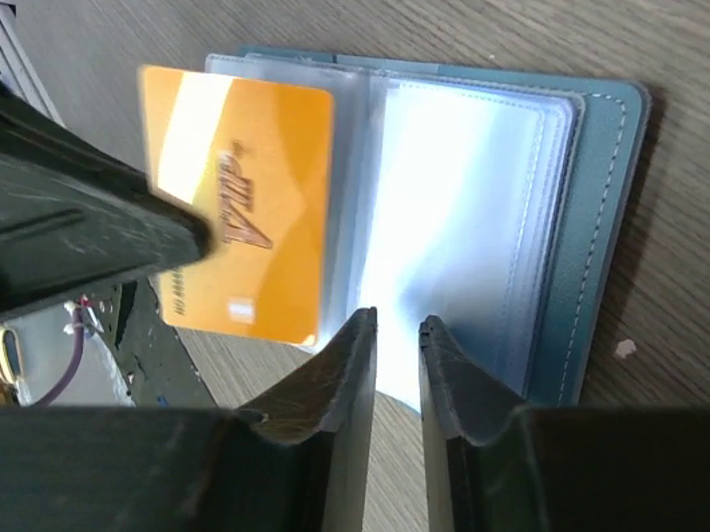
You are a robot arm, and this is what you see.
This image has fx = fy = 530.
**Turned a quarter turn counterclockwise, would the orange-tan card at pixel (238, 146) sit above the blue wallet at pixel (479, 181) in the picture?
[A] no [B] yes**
A

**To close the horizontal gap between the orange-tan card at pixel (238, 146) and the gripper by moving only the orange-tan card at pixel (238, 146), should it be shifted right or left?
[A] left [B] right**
B

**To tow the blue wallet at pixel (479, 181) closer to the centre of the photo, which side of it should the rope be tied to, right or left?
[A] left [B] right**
A

